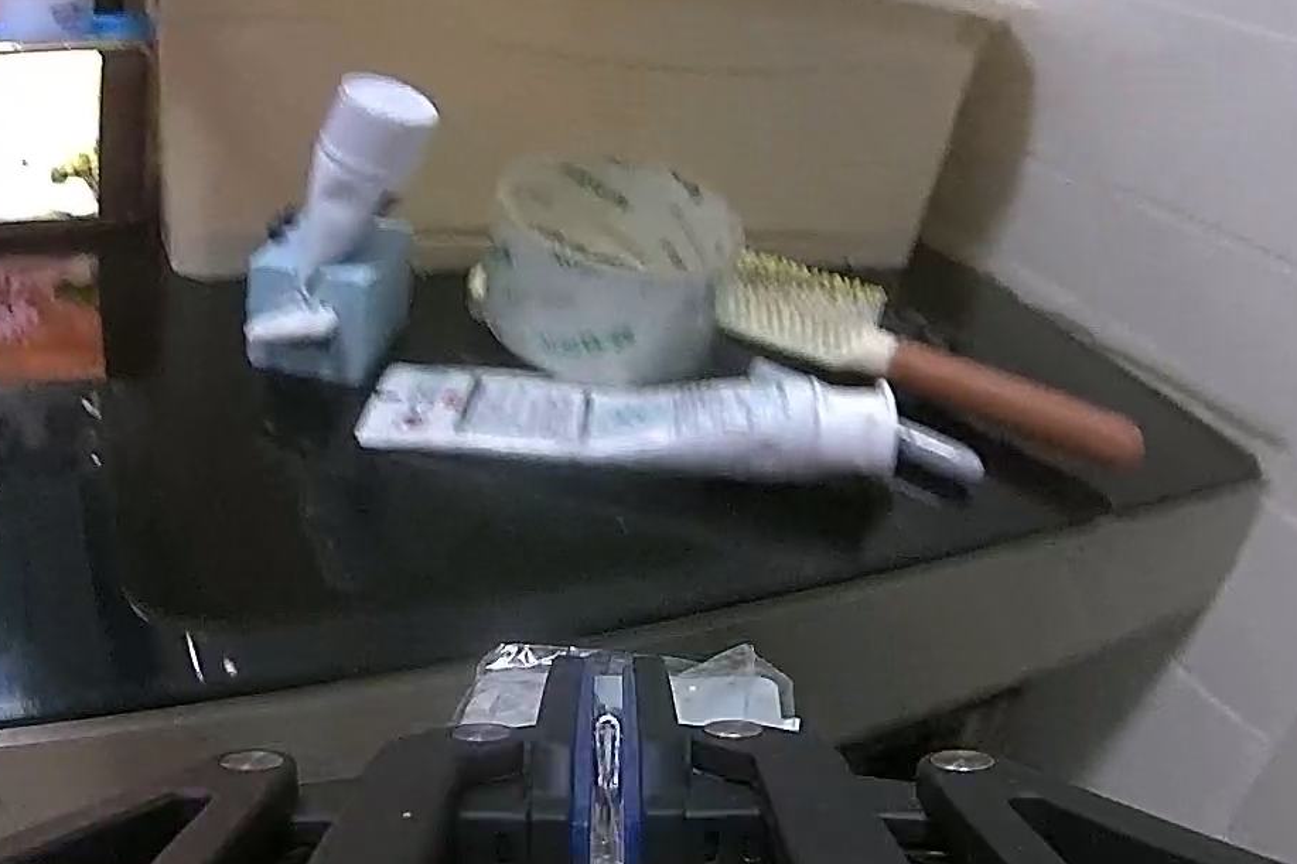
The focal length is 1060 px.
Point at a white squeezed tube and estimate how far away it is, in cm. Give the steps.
Position in the image: (774, 424)
Edge pixels: (374, 390), (908, 435)
Apparent size = √((908 - 374)² + (435 - 390)²) = 536 px
Real size ≈ 16.5 cm
Depth = focal length × real size / apparent size = 1060 × 16.5 / 536 = 32.6 cm
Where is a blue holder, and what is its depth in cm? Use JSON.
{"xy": [367, 290], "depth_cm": 32.2}
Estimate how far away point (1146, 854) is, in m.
0.075
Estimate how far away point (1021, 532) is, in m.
0.325
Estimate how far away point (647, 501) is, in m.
0.301
